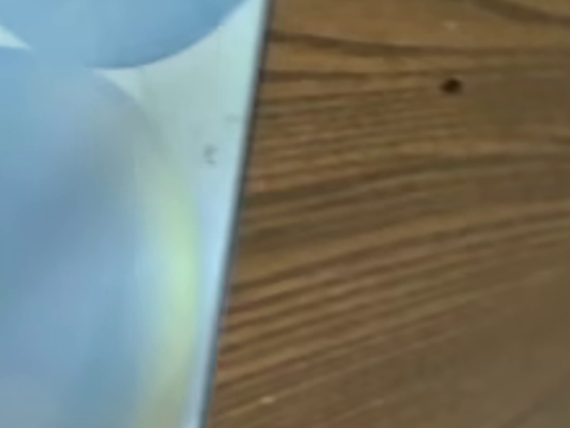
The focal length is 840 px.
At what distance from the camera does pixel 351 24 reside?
12.7 cm

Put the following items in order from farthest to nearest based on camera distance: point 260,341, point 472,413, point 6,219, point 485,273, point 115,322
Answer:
1. point 472,413
2. point 485,273
3. point 260,341
4. point 115,322
5. point 6,219

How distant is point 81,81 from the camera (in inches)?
3.29

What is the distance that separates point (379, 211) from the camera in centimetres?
15.6

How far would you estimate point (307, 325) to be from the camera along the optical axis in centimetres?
15.5

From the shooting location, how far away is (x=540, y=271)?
23.1 cm

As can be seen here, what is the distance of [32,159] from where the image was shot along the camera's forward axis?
0.269 ft

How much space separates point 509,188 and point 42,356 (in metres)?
0.127

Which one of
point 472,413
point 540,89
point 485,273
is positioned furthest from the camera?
point 472,413

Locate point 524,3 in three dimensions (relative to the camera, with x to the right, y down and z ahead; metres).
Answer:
(0.042, -0.038, 0.163)

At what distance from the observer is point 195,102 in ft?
0.328

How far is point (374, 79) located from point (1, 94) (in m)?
0.073

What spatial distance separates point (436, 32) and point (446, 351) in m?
0.092

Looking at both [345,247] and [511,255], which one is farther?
[511,255]

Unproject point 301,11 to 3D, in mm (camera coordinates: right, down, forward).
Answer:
(2, -27, 117)

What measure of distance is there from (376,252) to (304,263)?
22 mm

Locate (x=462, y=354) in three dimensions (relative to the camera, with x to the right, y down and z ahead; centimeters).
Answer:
(4.3, 3.5, 21.8)

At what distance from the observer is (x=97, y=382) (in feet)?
0.343

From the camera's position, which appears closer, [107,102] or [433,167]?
[107,102]

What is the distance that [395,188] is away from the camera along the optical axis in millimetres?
156

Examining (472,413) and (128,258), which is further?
(472,413)

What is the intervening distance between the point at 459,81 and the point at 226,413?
7.2 centimetres

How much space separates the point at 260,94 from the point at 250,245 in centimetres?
2.6
